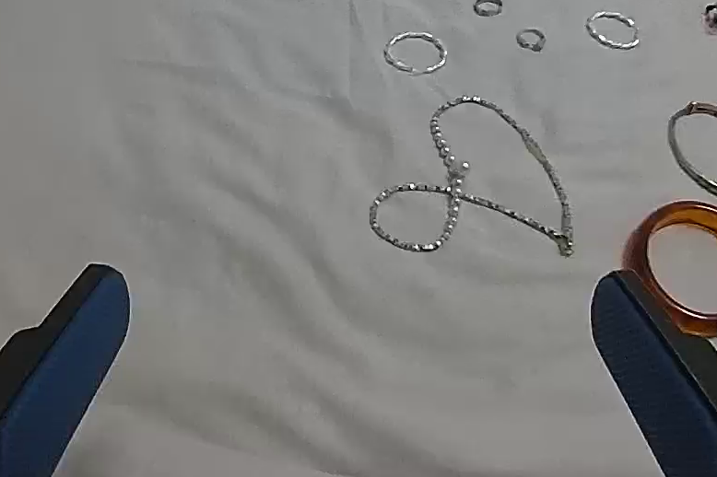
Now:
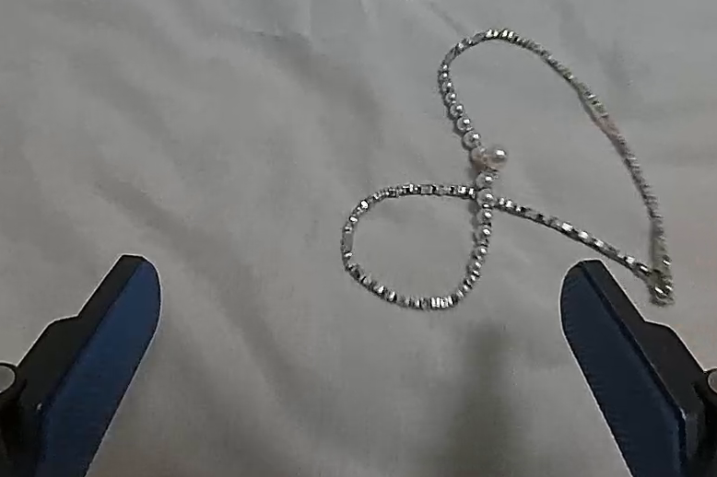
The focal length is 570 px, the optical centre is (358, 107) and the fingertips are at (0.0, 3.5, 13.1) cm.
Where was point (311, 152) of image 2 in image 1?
[352, 166]
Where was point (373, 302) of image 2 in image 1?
[388, 247]
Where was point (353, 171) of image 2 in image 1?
[377, 177]
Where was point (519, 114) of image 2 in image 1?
[481, 147]
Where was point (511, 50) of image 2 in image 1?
[479, 109]
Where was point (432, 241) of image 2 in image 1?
[424, 216]
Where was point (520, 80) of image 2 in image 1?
[483, 127]
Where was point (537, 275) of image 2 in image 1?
[488, 237]
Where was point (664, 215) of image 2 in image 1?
[572, 206]
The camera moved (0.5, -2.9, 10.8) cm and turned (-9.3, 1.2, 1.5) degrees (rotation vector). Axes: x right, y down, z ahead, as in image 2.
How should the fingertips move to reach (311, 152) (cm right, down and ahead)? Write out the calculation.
In image 1: (352, 166)
Lens distortion: small
With the camera's turn undone = (352, 166) rotated by (9.3, -1.2, -1.5) degrees = (340, 74)
Disparity in y = 74 - 152 = -78 px
Pixels from centre = 74 - 107 = -33 px
Depth = (focal length · move down - pixels from centre · move ahead) / disparity = (570 · (-2.9) - (-33) · 10.8) / (-78) = (-1653 - (-356.4)) / (-78) = -1296.6 / (-78) = 16.6 cm
Right of the camera = (x - centre x) · depth / focal length = (311 - 358) · 16.6 / 570 = -1.4 cm
Down from the camera = (y - centre y) · depth / focal length = (152 - 107) · 16.6 / 570 = 1.3 cm
Offset = (right, down, depth) - fingertips = (-1.4, 1.3, 16.6) - (0.0, 3.5, 13.1) = (-1.4, -2.2, 3.5) cm
Between the fingers? no
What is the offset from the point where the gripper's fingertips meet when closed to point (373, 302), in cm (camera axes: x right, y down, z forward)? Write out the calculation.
In image 1: (388, 247)
Lens distortion: small
With the camera's turn undone = (388, 247) rotated by (9.3, -1.2, -1.5) degrees = (378, 151)
Disparity in y = 151 - 302 = -151 px
Pixels from centre = 151 - 107 = 44 px
Depth = (focal length · move down - pixels from centre · move ahead) / disparity = (570 · (-2.9) - 44 · 10.8) / (-151) = (-1653 - 475.2) / (-151) = -2128.2 / (-151) = 14.1 cm
Right of the camera ≈ 0.4 cm
Down from the camera ≈ 5.0 cm
Offset = (right, down, depth) - fingertips = (0.4, 5.0, 14.1) - (0.0, 3.5, 13.1) = (0.4, 1.5, 1.0) cm
Between the fingers? maybe
